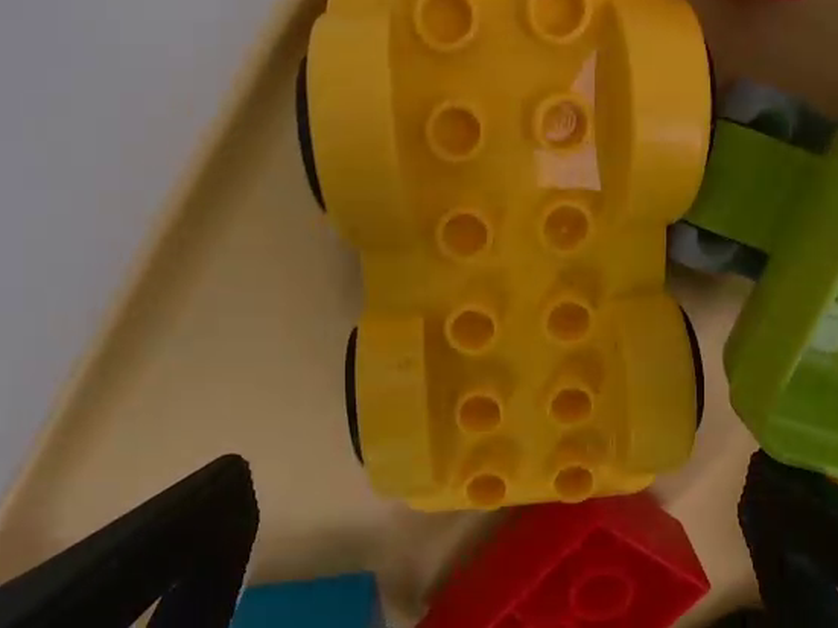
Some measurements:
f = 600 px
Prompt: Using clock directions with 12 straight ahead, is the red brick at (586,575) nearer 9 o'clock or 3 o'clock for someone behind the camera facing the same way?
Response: 3 o'clock

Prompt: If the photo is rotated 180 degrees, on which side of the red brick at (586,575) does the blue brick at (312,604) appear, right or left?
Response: right

